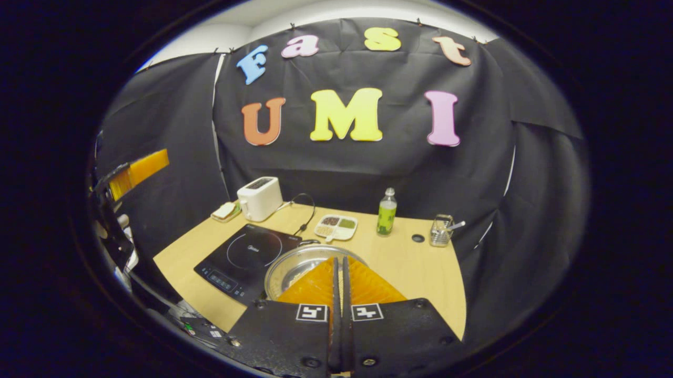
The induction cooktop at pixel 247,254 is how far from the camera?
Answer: 45.1 cm
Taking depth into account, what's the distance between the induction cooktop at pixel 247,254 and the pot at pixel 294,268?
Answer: 16.3 cm
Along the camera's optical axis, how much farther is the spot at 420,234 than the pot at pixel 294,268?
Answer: 18.5 cm
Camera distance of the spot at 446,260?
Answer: 46.7 cm
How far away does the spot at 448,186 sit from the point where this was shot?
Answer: 73.7 cm
